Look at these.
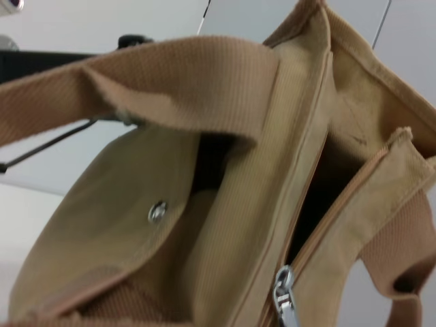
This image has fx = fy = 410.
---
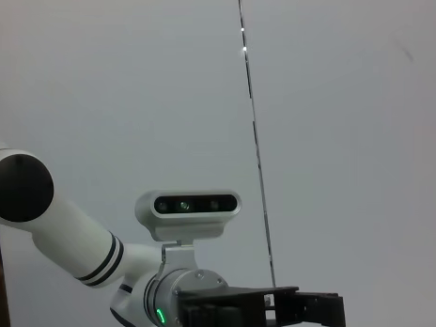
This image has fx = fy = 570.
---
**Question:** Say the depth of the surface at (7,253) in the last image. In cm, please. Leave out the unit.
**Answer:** 80.5

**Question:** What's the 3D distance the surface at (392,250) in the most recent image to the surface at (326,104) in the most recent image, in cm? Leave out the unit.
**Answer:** 23.7

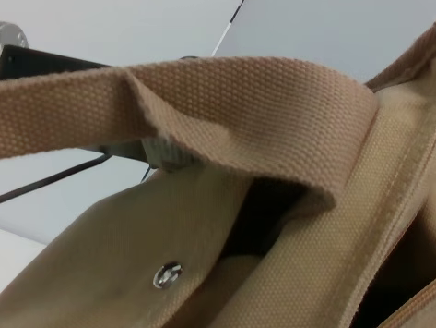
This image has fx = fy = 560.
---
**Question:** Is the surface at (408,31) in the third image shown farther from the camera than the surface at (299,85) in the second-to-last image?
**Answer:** No

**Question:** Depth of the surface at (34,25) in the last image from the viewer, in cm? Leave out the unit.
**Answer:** 69.7

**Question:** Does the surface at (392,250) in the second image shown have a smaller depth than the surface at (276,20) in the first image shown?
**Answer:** No

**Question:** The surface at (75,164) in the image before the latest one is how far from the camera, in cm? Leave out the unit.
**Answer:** 81.2

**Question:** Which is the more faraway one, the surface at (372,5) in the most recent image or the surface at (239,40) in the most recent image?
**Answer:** surface at (239,40) in the most recent image

